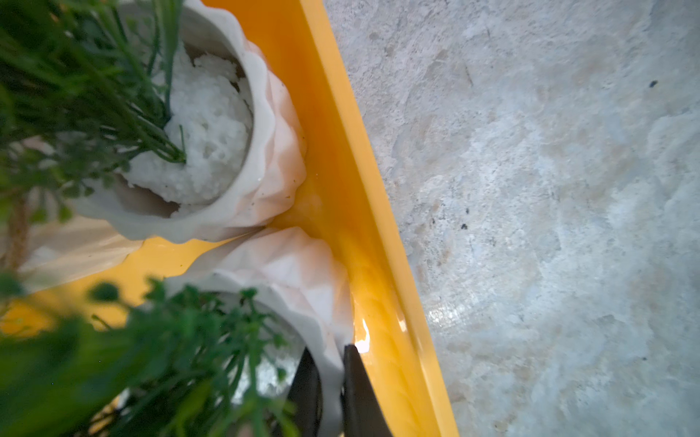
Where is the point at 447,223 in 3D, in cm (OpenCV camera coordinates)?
(7.6, 0.3, 16.5)

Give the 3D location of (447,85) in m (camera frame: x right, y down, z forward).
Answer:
(0.073, -0.080, 0.158)

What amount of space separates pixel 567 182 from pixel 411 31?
0.453 feet

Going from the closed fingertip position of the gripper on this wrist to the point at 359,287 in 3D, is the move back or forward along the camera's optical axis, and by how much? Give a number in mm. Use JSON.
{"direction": "forward", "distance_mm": 69}

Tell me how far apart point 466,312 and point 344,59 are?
0.586 feet

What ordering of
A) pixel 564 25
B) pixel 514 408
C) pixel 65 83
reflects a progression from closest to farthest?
pixel 65 83, pixel 564 25, pixel 514 408

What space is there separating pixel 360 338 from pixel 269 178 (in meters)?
0.125

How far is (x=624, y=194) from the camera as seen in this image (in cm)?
16.2

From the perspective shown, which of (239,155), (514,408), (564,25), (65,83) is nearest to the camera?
(65,83)

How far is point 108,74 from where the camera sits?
7.5 cm

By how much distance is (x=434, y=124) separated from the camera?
16.1cm

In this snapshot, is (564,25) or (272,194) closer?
(272,194)

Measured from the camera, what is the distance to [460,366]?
0.173 meters

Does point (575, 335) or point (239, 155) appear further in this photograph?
point (575, 335)

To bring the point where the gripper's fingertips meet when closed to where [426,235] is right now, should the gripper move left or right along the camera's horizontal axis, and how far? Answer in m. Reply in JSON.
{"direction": "right", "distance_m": 0.061}

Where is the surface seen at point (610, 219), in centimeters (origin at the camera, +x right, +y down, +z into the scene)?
(18.4, 0.0, 16.4)

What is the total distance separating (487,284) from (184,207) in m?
0.188

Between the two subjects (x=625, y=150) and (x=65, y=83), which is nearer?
(x=65, y=83)

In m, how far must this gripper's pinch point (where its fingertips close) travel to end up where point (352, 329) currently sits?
0.011

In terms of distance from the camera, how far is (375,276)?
0.139m

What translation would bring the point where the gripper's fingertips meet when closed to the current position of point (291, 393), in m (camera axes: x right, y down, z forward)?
(-0.012, -0.008, -0.031)

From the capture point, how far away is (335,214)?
0.159m

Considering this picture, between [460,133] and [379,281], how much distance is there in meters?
0.105

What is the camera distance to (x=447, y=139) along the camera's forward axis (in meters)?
0.161

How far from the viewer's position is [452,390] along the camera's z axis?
17.5 centimetres

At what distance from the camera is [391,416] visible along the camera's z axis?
0.176 meters
